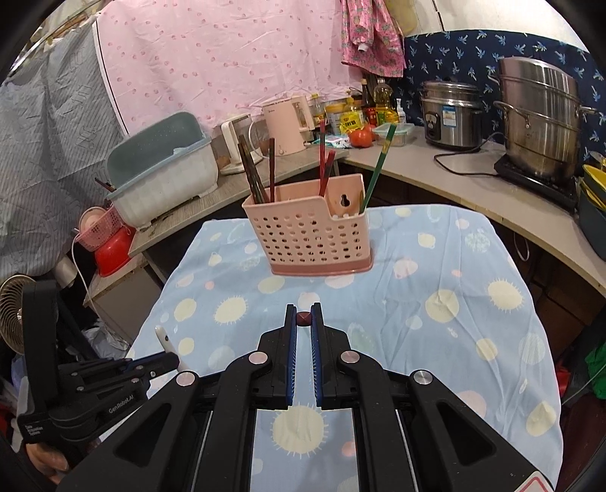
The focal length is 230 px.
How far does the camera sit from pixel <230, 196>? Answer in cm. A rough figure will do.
66 cm.

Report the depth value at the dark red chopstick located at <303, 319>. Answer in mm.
Depth: 122 mm.

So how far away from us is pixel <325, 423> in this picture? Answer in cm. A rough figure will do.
Looks like 21 cm.

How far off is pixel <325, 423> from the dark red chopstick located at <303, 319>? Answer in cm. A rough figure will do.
Roughly 18 cm in a straight line.

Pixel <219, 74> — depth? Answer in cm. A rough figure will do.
The depth is 72 cm.

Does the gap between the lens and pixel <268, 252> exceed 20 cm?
yep

